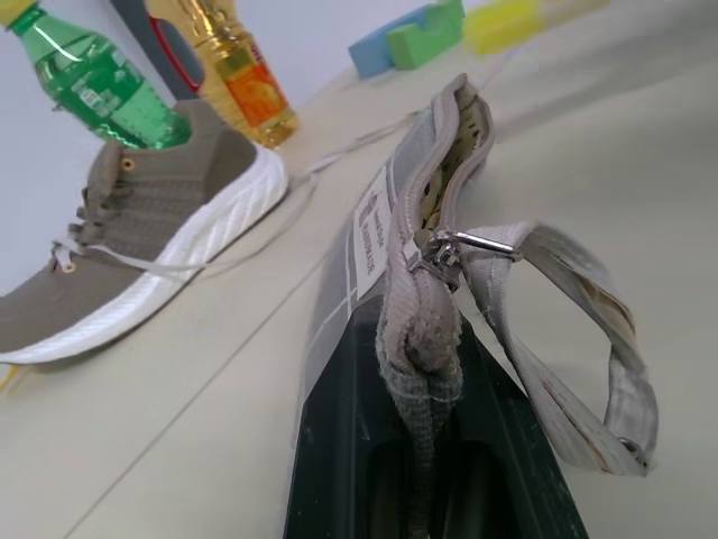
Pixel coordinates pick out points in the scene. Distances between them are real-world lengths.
1. Measure the straight-line distance from the spot at 108,212 to the spot at 251,290.
0.127 m.
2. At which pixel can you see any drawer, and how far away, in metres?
Not in the image.
